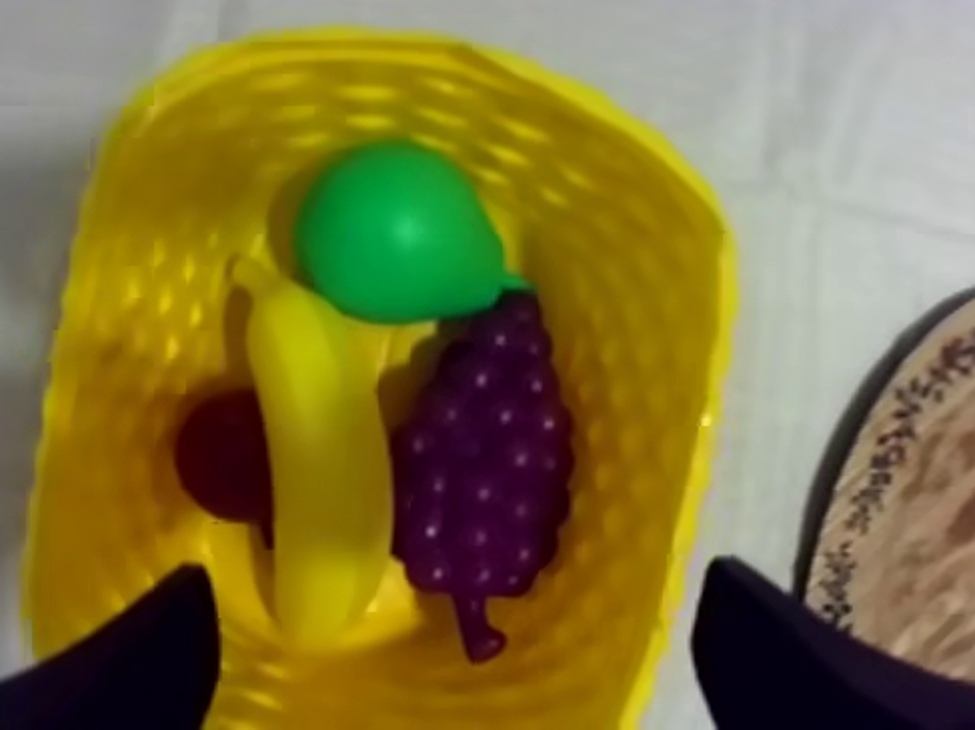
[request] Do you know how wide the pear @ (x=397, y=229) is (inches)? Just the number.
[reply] 2.7
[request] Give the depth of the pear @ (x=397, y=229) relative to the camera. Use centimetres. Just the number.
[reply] 25.9
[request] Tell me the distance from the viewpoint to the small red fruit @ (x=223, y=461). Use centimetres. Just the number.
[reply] 27.3
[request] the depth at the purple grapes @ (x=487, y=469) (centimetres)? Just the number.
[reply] 27.1
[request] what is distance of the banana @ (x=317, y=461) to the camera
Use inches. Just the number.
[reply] 9.7
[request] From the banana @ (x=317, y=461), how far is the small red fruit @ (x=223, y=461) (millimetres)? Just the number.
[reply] 48
